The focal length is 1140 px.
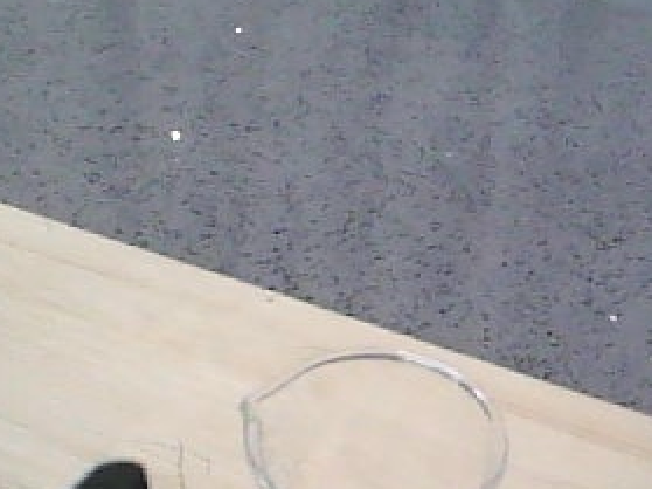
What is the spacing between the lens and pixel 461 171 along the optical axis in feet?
1.442

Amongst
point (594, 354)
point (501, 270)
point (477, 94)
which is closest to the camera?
point (594, 354)

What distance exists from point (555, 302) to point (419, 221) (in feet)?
0.206

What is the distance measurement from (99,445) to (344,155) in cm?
18.6

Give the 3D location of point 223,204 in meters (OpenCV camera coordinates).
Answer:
(-0.037, -0.014, 0.415)

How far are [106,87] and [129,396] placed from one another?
0.207 m

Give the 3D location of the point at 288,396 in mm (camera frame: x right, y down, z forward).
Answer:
(-7, 29, 224)

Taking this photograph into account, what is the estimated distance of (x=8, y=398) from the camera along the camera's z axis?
12.05 inches

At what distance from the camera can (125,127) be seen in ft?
1.499

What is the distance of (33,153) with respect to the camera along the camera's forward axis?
43.8cm

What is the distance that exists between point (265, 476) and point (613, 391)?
162mm

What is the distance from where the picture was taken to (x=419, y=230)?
40.6 centimetres

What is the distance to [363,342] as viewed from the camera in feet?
1.075

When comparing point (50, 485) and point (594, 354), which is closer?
point (50, 485)

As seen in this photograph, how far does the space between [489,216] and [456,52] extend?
0.134 meters

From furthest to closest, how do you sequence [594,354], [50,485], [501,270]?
[501,270], [594,354], [50,485]

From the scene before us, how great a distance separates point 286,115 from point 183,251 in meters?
0.102

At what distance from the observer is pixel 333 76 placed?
0.501 m

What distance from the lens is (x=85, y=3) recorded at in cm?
54.8

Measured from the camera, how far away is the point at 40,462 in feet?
0.945

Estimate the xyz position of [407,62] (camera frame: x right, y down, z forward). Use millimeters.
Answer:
(37, -82, 514)

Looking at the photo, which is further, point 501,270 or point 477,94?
point 477,94

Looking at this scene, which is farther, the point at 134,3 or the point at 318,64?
the point at 134,3
